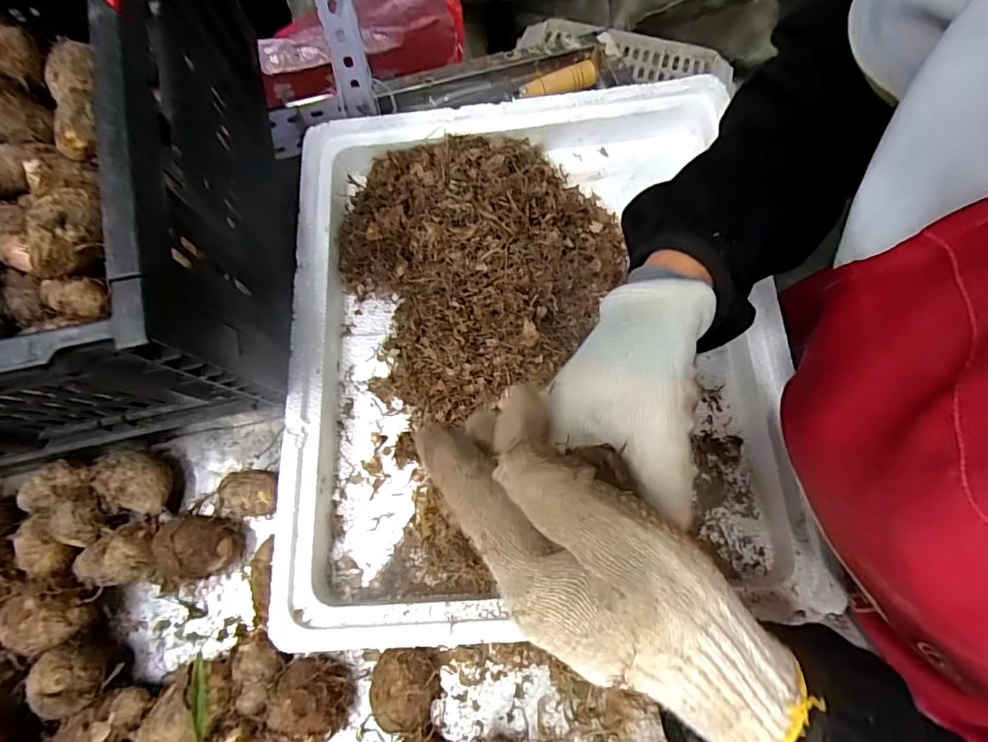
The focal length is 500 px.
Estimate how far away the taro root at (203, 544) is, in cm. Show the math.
Endpoints: (150, 548), (244, 548)
Real size ≈ 7.1 cm
Size in the image = 244 − 150 = 94 px
Depth = focal length × real size ÷ size in the image = 500 × 7.1 ÷ 94 = 37.8 cm
